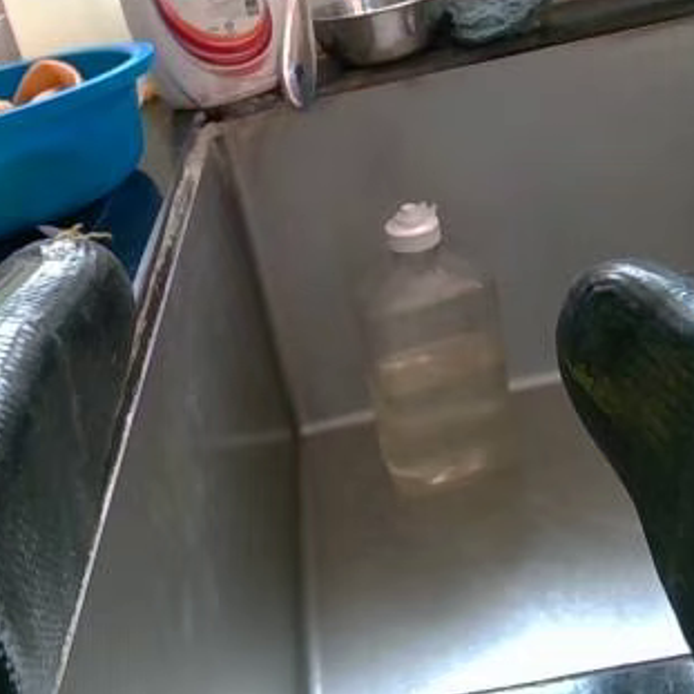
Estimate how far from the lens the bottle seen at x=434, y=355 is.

495 mm

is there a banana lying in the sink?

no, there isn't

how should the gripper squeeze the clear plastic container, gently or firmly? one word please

gently

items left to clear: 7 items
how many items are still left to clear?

7 items

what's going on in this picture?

two dark gripper fingers reach into a metal sink where a clear bottle with a white cap stands, with a blue tub and a metal bowl around the edge.

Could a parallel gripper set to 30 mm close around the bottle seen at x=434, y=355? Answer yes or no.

No

